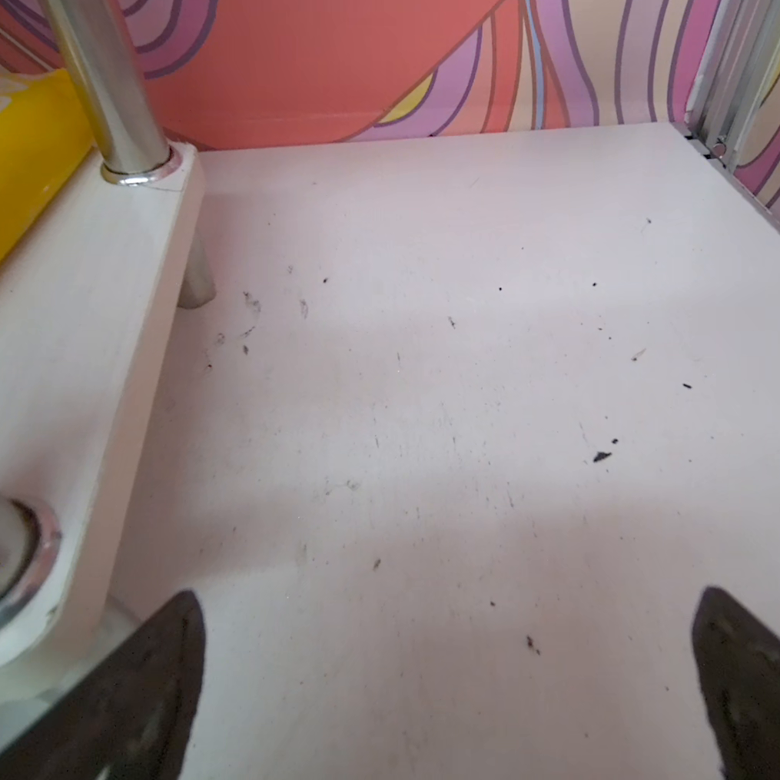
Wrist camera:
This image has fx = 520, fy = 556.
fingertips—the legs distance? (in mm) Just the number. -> 222
